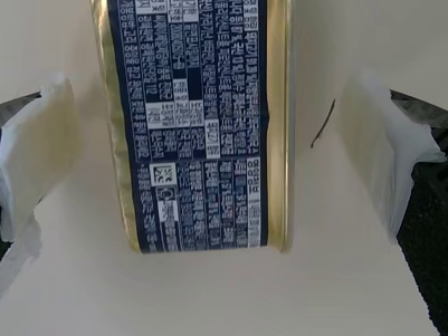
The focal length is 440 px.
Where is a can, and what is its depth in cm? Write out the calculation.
Location: (194, 20)
Endpoints: (106, 94), (293, 91)
Size in pixels = √((293 − 106)² + (94 − 91)²) = 187 px
Physical size ≈ 4.8 cm
Depth = focal length × physical size ÷ size in pixels = 440 × 4.8 ÷ 187 = 11.3 cm
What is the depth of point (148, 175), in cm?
11.8
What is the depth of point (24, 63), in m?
0.15
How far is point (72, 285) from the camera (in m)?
0.18
